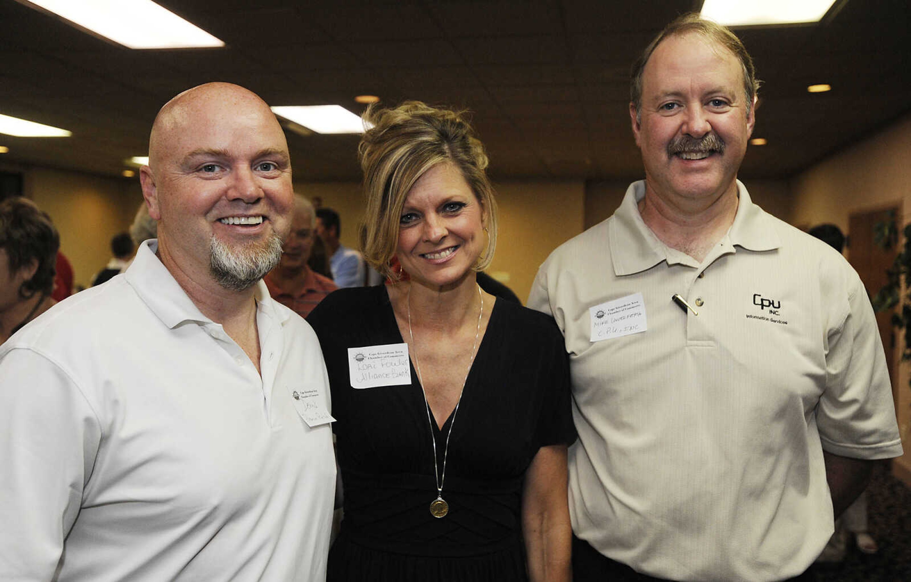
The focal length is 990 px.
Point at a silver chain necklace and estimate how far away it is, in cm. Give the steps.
Location: (438, 478)
Edges: (436, 516), (476, 283)
Size in the image = √((476 - 436)² + (516 - 283)²) = 236 px
Real size ≈ 31.6 cm
Distance = focal length × real size / size in the image = 990 × 31.6 / 236 = 132.6 cm
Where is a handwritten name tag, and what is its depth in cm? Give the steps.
Location: (379, 365)
Edges: (348, 368), (410, 363)
Size in the image = √((410 - 348)² + (368 - 363)²) = 62 px
Real size ≈ 8.5 cm
Distance = focal length × real size / size in the image = 990 × 8.5 / 62 = 135.7 cm
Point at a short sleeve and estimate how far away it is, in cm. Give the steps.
Location: (858, 386)
Edges: (853, 273), (860, 457)
Size in the image = √((860 - 853)² + (457 - 273)²) = 184 px
Real size ≈ 25.4 cm
Distance = focal length × real size / size in the image = 990 × 25.4 / 184 = 136.7 cm
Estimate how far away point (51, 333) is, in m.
1.046
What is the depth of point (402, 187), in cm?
132.5
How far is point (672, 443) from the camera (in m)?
1.300
